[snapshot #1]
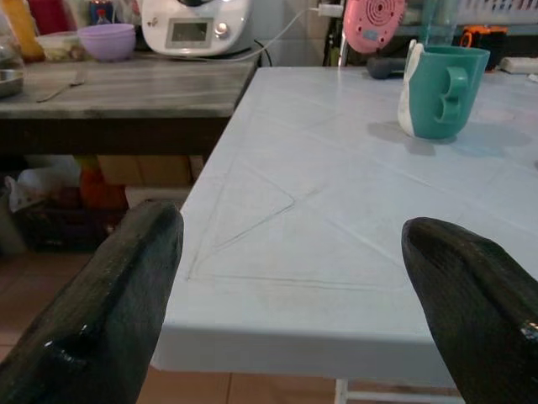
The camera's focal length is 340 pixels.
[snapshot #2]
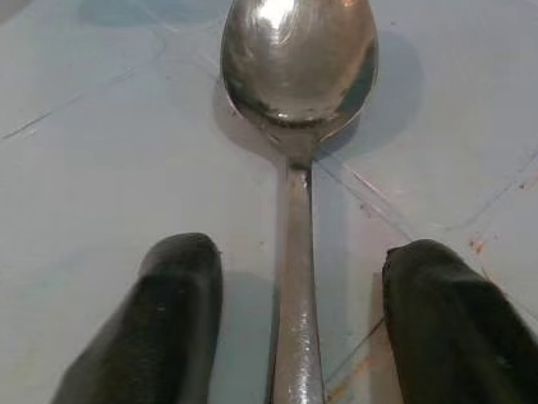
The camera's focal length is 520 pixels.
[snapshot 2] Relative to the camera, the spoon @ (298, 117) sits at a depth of 132 mm.
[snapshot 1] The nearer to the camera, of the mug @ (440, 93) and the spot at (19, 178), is the mug @ (440, 93).
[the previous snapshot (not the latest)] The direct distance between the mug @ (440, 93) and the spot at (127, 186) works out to 1076 mm.
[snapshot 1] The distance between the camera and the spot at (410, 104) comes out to 385 mm.
